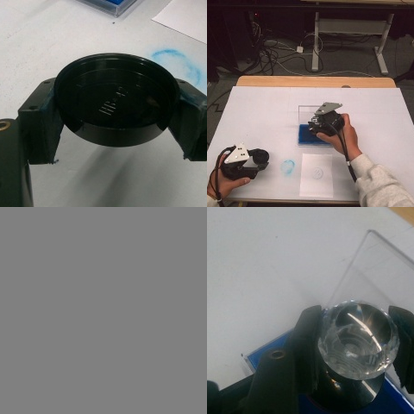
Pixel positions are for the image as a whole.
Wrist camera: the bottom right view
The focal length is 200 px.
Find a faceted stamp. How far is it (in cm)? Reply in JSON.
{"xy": [357, 340], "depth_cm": 8.7}
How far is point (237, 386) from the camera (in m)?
0.07
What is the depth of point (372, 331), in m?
0.09
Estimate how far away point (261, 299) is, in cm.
21.0
